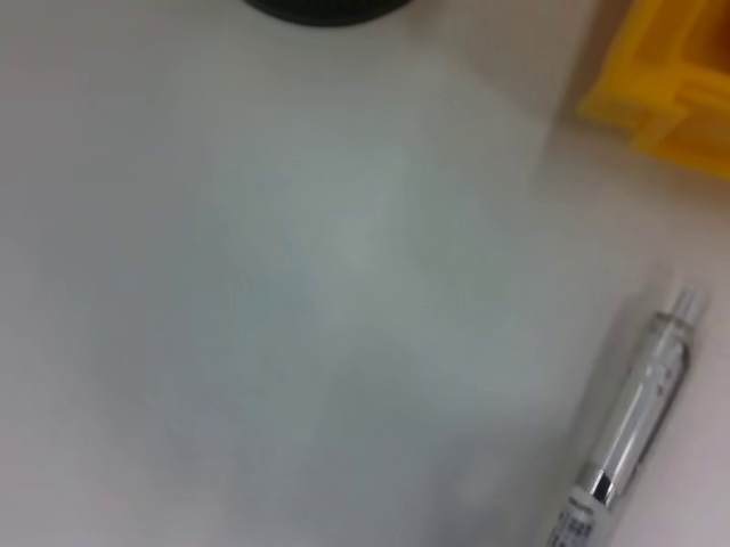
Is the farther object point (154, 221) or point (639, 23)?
point (154, 221)

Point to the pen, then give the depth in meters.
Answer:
(631, 439), 0.185 meters

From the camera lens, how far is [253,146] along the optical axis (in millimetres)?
190

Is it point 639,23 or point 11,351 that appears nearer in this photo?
point 639,23

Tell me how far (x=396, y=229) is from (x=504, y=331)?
40mm

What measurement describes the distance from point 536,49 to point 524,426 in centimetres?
10.2

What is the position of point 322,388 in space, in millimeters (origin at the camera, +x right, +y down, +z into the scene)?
(-14, 31, 189)

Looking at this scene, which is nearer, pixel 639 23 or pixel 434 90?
pixel 639 23

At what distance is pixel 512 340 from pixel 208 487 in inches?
3.63

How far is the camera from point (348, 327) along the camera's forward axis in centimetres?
18.9

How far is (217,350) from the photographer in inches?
7.48

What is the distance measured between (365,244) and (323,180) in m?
0.021

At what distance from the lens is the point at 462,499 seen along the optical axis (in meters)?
0.187

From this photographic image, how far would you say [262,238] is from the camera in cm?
19.0

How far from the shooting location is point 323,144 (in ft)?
0.622

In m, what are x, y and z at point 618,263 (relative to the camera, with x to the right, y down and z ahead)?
(0.066, -0.003, 0.186)

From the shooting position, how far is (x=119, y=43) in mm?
192

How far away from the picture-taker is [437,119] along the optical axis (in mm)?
188
